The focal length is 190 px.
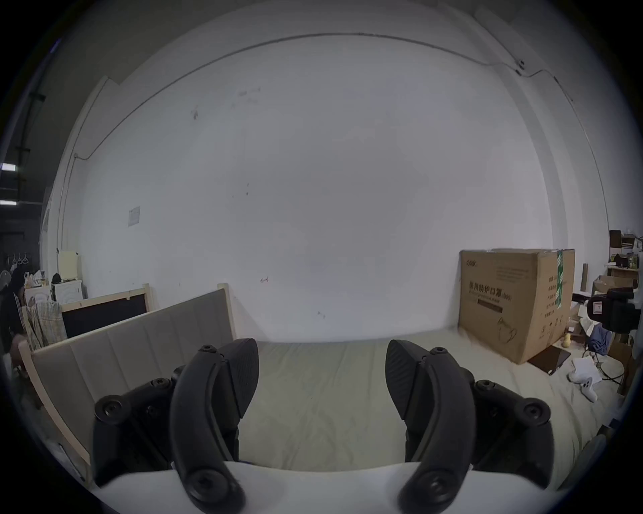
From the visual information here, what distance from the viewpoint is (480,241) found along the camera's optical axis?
100.9cm

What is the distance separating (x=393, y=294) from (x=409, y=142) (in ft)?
3.234

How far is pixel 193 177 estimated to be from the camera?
1.115 metres

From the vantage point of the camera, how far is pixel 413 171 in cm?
102.5

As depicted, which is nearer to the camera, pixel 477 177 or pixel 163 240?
pixel 477 177

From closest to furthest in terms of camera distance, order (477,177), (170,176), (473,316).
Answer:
(473,316) < (477,177) < (170,176)

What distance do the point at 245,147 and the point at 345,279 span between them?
1.085m

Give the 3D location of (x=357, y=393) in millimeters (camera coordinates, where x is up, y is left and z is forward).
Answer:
(-509, -133, 589)

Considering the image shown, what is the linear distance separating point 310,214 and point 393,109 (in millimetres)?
972

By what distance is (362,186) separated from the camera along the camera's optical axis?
1.054m

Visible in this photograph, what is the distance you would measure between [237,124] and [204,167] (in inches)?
15.40

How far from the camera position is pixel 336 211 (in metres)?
1.071

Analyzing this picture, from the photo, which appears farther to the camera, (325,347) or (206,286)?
(206,286)

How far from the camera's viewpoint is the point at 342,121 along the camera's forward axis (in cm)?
103.9

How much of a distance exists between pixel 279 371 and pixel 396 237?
949mm

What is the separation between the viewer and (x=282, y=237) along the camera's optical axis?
1096 millimetres

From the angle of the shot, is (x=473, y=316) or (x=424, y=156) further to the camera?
(x=424, y=156)

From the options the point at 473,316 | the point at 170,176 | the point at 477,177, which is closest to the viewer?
the point at 473,316

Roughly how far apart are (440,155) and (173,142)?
6.931ft

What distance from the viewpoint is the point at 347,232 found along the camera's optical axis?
107.3 centimetres

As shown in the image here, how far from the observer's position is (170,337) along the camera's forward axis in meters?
0.568

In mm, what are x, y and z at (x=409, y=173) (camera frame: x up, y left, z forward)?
(522, -544, 1028)

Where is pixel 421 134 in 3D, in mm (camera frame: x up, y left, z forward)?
(838, -678, 1002)
